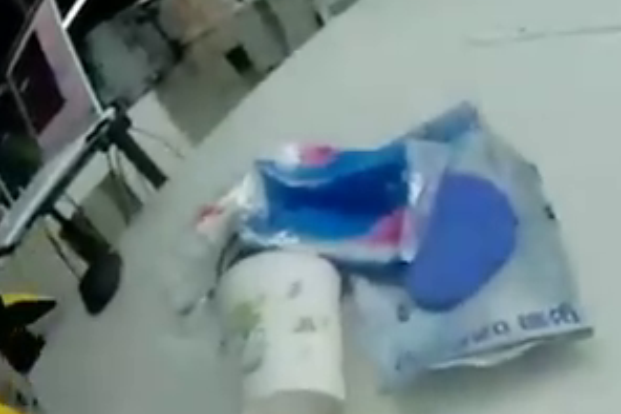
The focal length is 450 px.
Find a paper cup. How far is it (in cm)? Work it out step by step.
Position in the image: (282, 295)
Edge pixels: (231, 347), (340, 343)
Size in the image = √((340 − 231)² + (347 − 343)²) = 109 px
Actual size ≈ 5.4 cm
Distance = focal length × actual size / size in the image = 450 × 5.4 / 109 = 22.3 cm
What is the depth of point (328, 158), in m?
0.325
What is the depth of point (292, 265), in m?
0.233
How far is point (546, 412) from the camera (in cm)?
17.5
